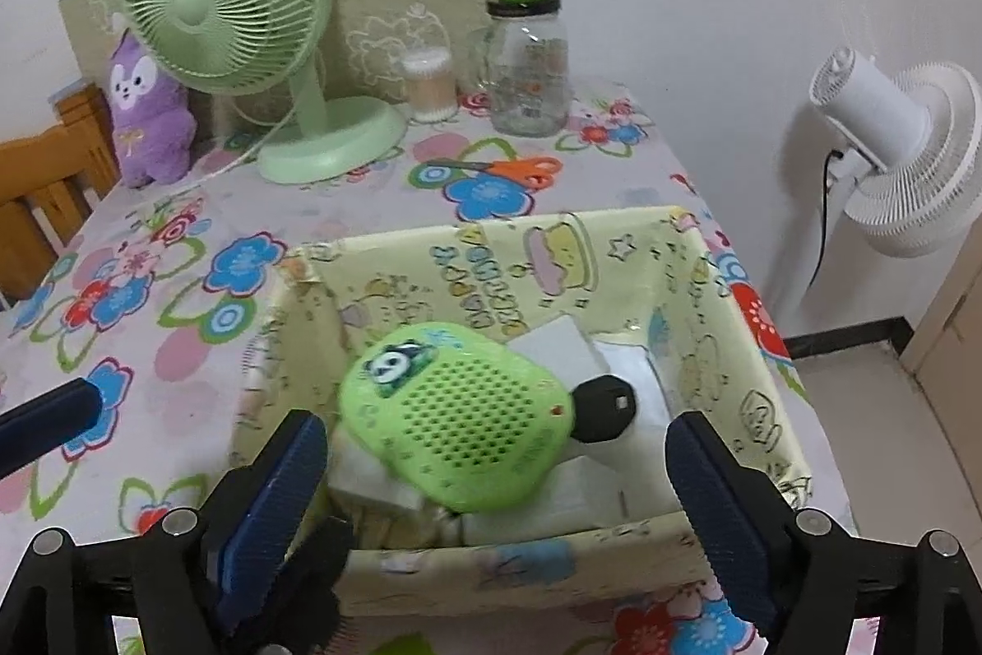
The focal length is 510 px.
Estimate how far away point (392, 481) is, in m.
0.178
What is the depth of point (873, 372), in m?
1.039
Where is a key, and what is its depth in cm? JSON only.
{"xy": [602, 407], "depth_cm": 19.4}
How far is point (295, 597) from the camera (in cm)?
8.2
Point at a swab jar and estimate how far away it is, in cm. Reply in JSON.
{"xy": [429, 82], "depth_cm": 51.8}
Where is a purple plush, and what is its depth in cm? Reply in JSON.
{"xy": [150, 107], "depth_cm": 47.6}
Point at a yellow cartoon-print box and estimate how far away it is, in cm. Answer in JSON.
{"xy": [499, 247], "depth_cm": 23.8}
